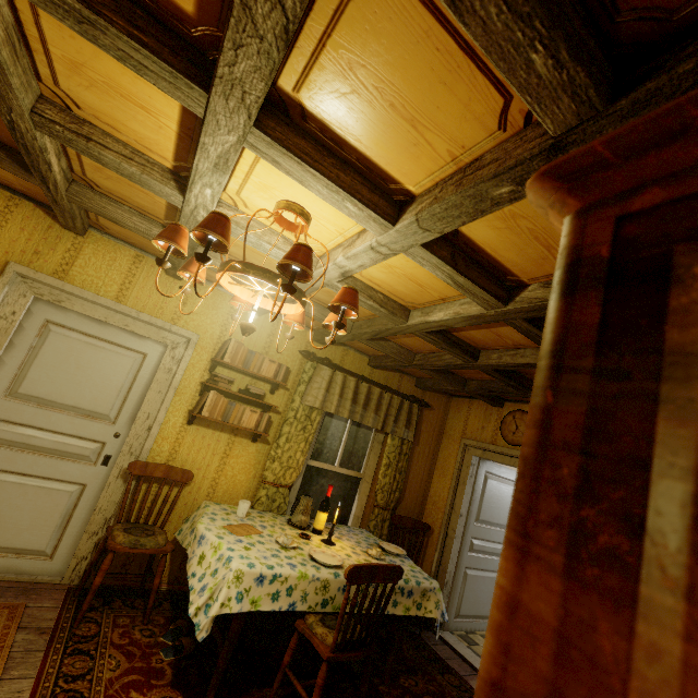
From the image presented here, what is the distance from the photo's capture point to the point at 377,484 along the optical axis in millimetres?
4410

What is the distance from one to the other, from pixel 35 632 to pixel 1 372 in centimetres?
192

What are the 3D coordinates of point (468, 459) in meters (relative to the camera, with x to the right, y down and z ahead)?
(1.60, 1.48, 4.67)

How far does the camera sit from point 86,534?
3.02 m

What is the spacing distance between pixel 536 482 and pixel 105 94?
6.88 ft

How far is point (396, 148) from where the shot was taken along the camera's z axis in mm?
1306

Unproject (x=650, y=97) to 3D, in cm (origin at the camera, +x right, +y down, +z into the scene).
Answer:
(69, -57, 80)

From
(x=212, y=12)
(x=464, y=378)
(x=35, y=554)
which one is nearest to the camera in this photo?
(x=212, y=12)

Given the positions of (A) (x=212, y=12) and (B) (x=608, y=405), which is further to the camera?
(A) (x=212, y=12)

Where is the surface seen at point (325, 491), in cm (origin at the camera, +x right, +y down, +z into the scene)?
(-29, 173, 425)

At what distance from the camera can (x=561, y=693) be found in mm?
220

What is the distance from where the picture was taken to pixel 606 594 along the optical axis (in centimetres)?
22

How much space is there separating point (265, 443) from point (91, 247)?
2.51 m

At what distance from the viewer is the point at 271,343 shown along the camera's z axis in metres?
3.93

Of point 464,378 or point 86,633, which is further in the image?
point 464,378

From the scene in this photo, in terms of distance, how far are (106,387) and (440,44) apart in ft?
11.6

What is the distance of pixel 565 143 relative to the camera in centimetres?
96

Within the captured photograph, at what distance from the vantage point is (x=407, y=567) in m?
3.32

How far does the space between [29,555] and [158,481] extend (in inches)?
40.8

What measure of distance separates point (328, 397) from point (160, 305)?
6.49 feet

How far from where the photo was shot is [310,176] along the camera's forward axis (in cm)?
143

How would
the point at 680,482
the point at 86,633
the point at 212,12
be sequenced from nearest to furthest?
the point at 680,482, the point at 212,12, the point at 86,633
